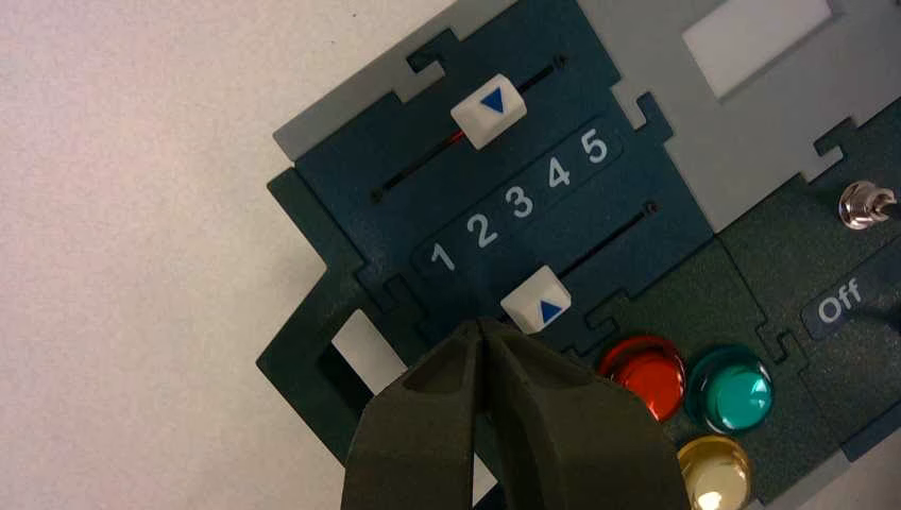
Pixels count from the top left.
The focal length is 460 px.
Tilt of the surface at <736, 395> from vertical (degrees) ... 84
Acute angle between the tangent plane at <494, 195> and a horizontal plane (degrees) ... 2
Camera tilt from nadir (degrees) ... 10
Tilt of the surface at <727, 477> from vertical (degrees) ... 80
